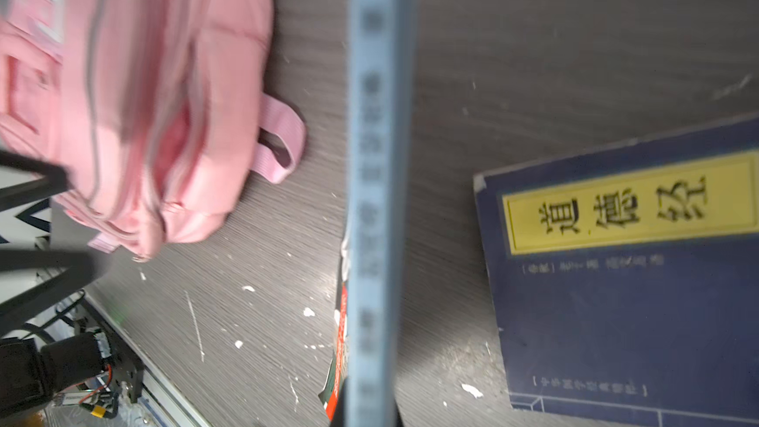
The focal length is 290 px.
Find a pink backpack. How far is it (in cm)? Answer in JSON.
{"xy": [129, 44], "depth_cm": 19.4}
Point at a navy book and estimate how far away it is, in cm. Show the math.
Location: (644, 240)
Edges: (638, 141), (638, 424)
Size in the image = 424 − 141 = 283 px
Actual size ≈ 12.8 cm
Depth = focal length × actual size / size in the image = 290 × 12.8 / 283 = 13.1 cm
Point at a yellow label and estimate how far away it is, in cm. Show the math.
Location: (699, 199)
Edges: (631, 172), (642, 242)
Size in the image = √((642 − 631)² + (242 − 172)²) = 71 px
Actual size ≈ 3.1 cm
Depth = focal length × actual size / size in the image = 290 × 3.1 / 71 = 12.7 cm
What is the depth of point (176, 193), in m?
0.232
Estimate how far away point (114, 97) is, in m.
0.203
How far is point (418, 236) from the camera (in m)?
0.198
